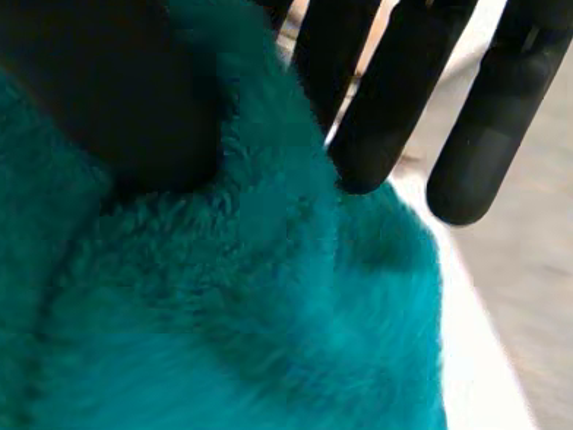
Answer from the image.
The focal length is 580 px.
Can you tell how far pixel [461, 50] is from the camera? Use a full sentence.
The depth of pixel [461, 50] is 861 millimeters.
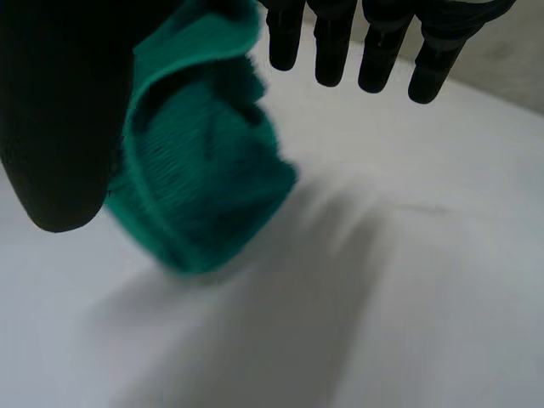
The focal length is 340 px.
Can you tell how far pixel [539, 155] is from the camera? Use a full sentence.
The depth of pixel [539, 155] is 413 millimeters.
